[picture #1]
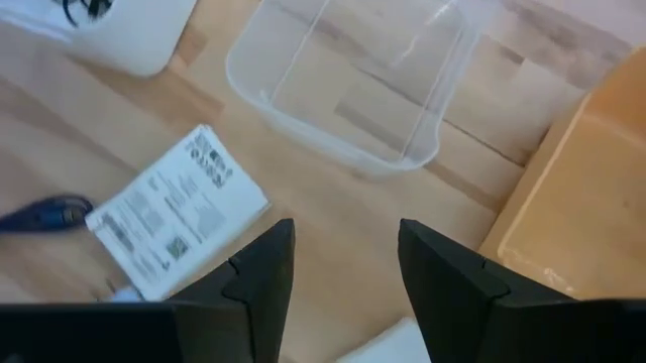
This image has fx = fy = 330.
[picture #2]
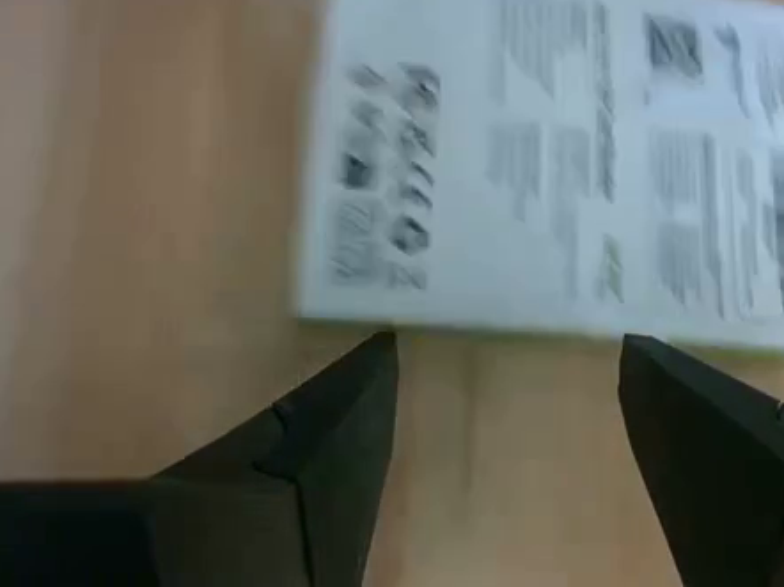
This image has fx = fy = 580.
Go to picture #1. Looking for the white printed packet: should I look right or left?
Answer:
Left.
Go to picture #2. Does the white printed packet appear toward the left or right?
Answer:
Right.
